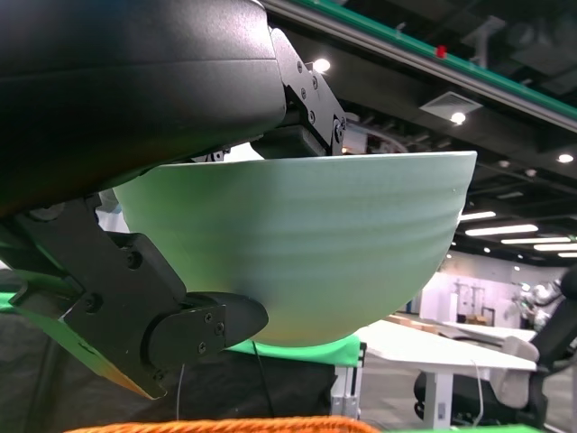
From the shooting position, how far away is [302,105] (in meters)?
0.09

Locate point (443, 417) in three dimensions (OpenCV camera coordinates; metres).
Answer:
(0.446, 0.599, 1.042)

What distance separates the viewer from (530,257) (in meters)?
6.01

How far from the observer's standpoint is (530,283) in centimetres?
590.9

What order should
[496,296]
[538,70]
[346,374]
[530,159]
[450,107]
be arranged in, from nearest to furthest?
[346,374]
[538,70]
[450,107]
[530,159]
[496,296]

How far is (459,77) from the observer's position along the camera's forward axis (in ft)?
10.80

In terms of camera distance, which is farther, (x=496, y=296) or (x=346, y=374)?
(x=496, y=296)

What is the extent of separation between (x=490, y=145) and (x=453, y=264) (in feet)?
7.23

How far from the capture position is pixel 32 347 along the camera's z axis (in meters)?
0.64

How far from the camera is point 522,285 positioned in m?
5.87

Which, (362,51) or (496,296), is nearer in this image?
(362,51)

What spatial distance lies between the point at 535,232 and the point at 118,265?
730.7 centimetres

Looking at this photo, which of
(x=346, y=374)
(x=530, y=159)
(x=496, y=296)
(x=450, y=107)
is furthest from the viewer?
(x=496, y=296)

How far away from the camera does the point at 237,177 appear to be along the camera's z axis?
0.09 metres

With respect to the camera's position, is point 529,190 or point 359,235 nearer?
point 359,235

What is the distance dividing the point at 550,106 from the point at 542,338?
3.00 metres

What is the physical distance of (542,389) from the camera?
58.36 inches

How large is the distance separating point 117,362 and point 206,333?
0.02 m

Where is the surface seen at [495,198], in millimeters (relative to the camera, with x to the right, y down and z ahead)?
(3638, -335, 6310)

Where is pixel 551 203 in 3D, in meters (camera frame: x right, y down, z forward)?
(4.490, -0.245, 6.065)

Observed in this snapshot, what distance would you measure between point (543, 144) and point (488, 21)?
2.70m

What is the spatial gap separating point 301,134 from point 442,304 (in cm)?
641.7

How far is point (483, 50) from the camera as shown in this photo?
3.21 m
